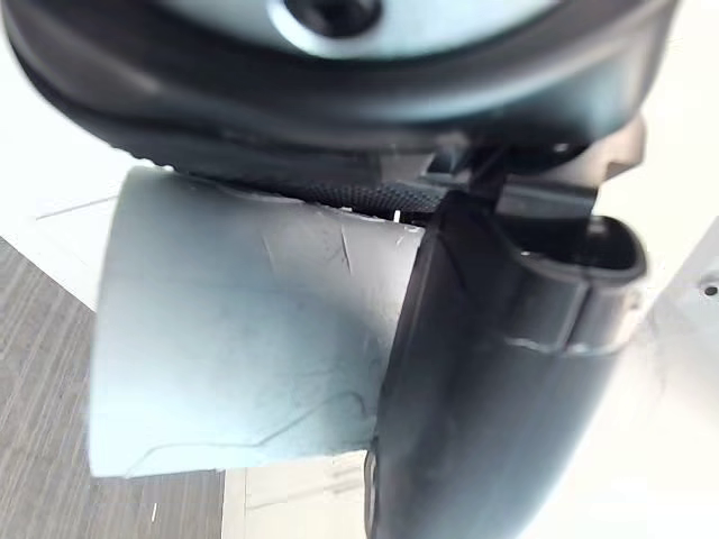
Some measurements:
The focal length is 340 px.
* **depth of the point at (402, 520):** 7.3 centimetres
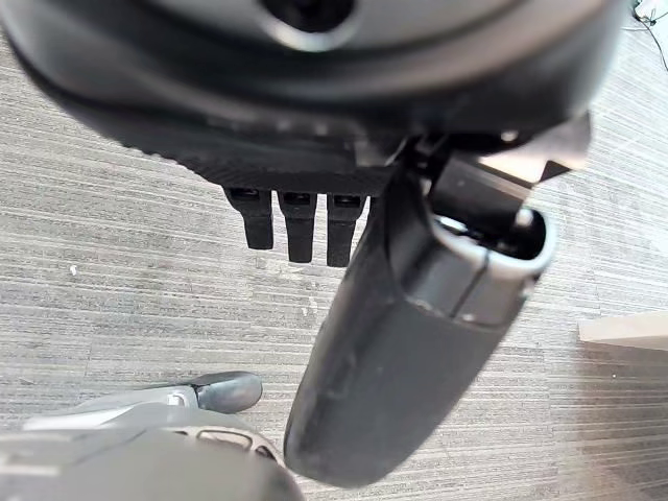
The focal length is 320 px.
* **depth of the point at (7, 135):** 57.8 centimetres
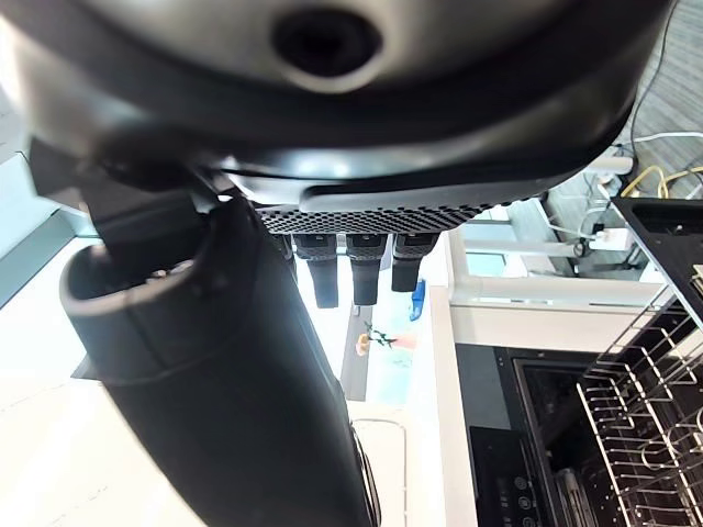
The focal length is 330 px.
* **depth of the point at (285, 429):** 6.4 centimetres
